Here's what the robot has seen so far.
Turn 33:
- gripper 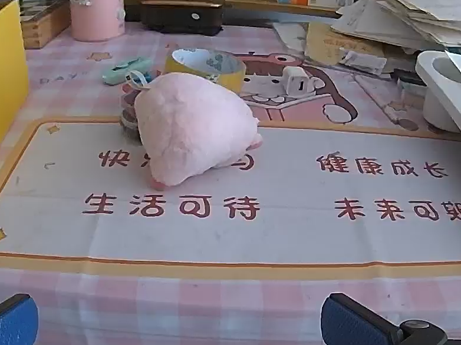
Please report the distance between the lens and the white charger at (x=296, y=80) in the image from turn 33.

482 millimetres from the camera.

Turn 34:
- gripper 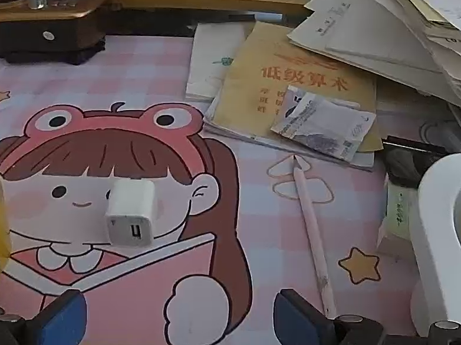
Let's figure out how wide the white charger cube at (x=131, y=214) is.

Best guess: 26 millimetres.

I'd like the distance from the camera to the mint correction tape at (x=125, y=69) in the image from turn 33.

About 513 millimetres.

